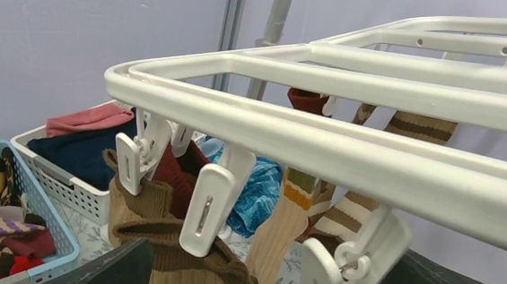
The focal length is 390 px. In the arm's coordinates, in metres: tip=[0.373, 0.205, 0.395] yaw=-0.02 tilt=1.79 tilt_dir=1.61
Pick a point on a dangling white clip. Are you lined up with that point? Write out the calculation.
Dangling white clip: at (140, 150)
Where the gripper would land, going straight down: (260, 244)
Gap right in the picture: about -0.061 m
Gap up in the picture: about 0.067 m
Picture right, in the arm's axes = (cos(yaw), sin(yaw)) = (cos(-0.02), sin(-0.02)) = (1.000, -0.020)
Picture up, in the arm's axes = (-sin(yaw), cos(yaw)) = (0.020, 1.000)
Move = gap right * picture right + gap up * picture up = -0.061 * (1.000, -0.020) + 0.067 * (0.020, 1.000) = (-0.060, 0.068) m
Goal = tip + move = (0.373, 0.205) + (-0.060, 0.068) = (0.313, 0.273) m
Length of the move = sqrt((-0.060)^2 + 0.068^2) = 0.091 m
Lined up (within 0.02 m)? 0.091 >= 0.02, so no
